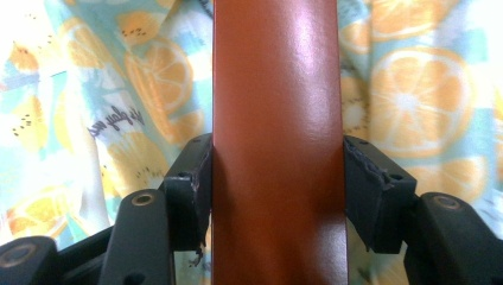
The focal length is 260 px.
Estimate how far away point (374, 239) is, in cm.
7.1
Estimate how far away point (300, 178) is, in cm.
8.1
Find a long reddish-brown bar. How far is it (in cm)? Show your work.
Pixel: (280, 226)
Edges: (214, 142), (342, 142)
Size in the image = 342 − 214 = 128 px
Physical size ≈ 4.2 cm
Distance from the camera = focal length × physical size / size in the image = 260 × 4.2 / 128 = 8.5 cm
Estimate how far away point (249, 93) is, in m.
0.086
